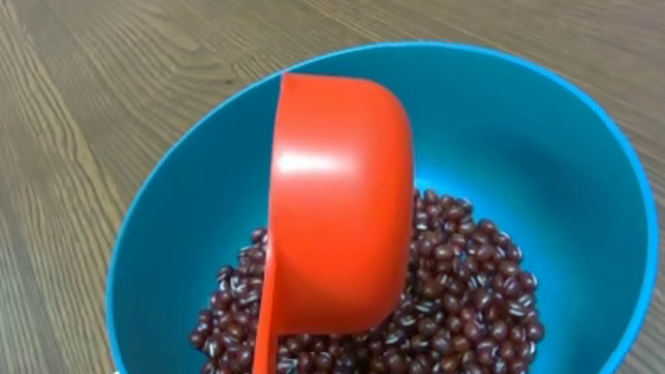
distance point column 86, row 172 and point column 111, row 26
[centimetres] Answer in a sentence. From point column 86, row 172 to point column 111, row 26 it is 21.2 cm.
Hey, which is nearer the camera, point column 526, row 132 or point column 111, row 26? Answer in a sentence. In the depth comparison of point column 526, row 132 and point column 111, row 26, the closer one is point column 526, row 132.
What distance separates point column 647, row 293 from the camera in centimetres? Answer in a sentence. Along the camera's viewing axis, point column 647, row 293 is 13.3 cm out.
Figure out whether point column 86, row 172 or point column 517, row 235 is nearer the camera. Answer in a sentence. Between point column 517, row 235 and point column 86, row 172, the one closer to the camera is point column 517, row 235.
